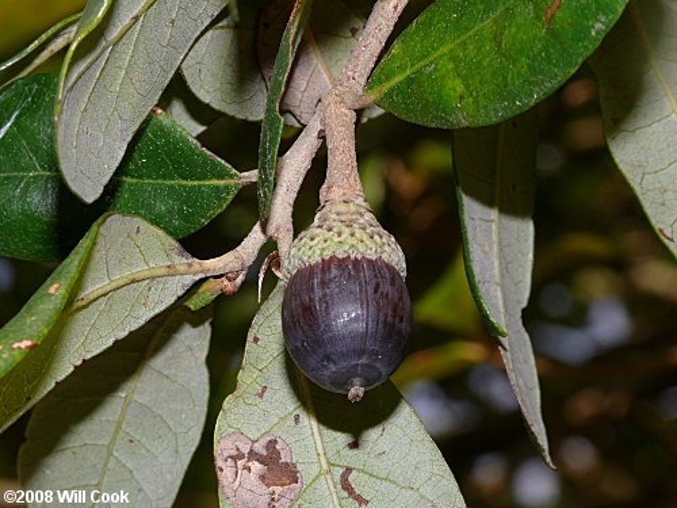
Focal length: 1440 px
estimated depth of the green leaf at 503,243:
15.7 centimetres
